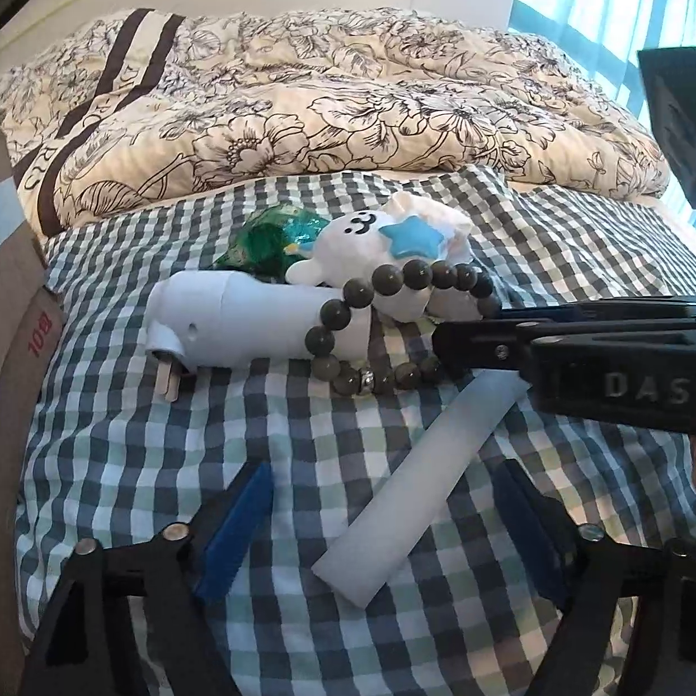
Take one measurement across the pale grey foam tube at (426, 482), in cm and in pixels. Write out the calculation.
Actual size ≈ 2.1 cm
Endpoints: (402, 462), (446, 499)
Size in the image = √((446 - 402)² + (499 - 462)²) = 57 px
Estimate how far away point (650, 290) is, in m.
0.221
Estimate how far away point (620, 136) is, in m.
0.306
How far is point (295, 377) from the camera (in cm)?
14.3
